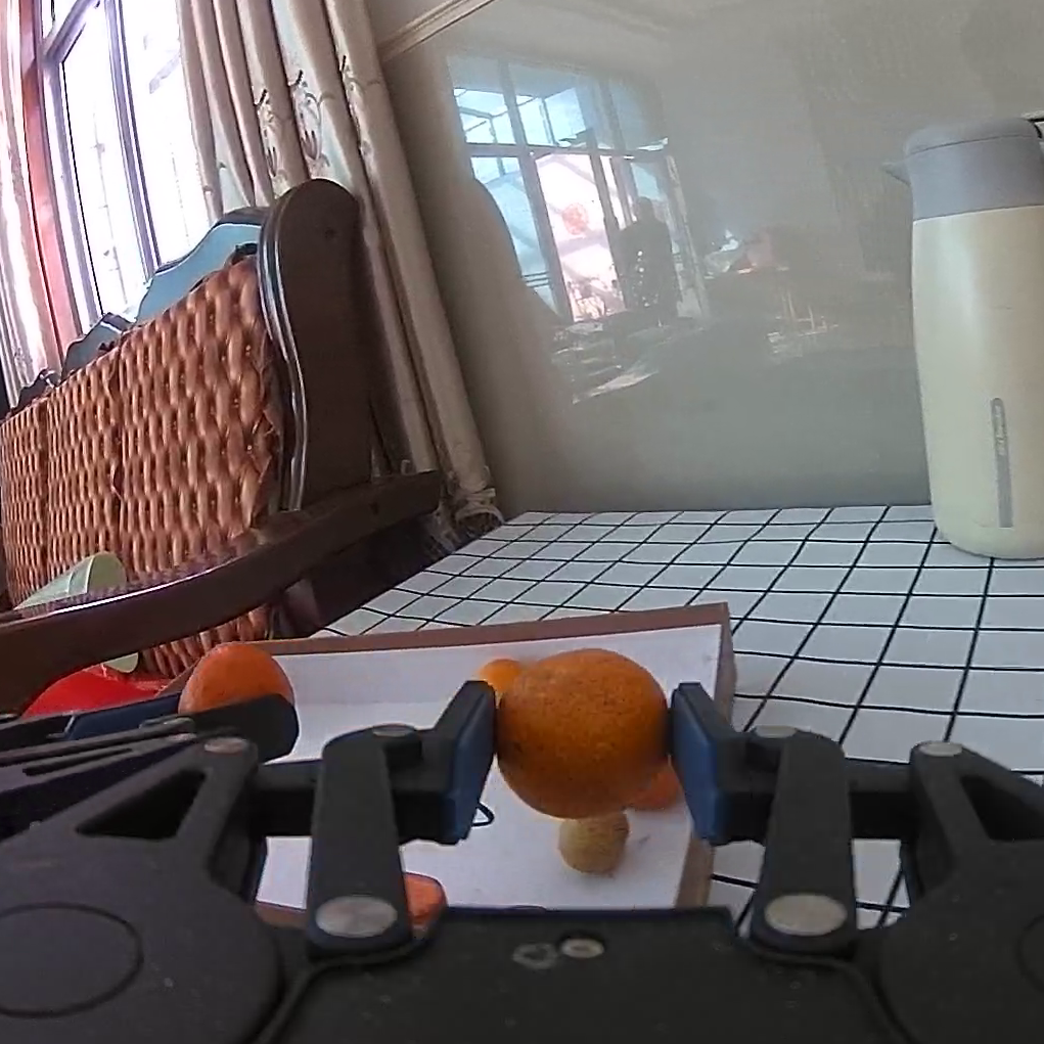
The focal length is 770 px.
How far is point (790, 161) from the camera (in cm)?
54.8
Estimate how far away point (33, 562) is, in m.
1.362
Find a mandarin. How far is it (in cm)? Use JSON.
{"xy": [582, 730], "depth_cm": 12.6}
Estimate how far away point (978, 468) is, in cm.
41.7
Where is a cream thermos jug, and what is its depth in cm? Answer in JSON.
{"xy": [1008, 324], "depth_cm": 38.1}
